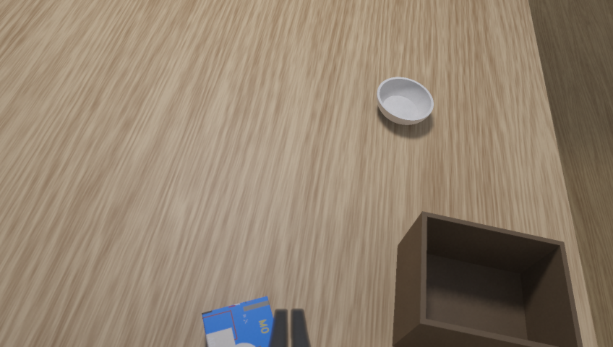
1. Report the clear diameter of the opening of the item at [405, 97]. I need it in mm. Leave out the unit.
59
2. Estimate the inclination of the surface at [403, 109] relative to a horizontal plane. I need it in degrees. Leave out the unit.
0
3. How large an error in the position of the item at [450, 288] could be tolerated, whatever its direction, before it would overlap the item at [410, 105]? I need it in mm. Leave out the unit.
139
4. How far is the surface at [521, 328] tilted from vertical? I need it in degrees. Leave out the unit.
90
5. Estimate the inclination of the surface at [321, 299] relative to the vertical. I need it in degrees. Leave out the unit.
90
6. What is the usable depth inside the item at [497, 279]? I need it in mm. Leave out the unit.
62
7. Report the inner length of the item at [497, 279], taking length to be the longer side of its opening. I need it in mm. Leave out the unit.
111
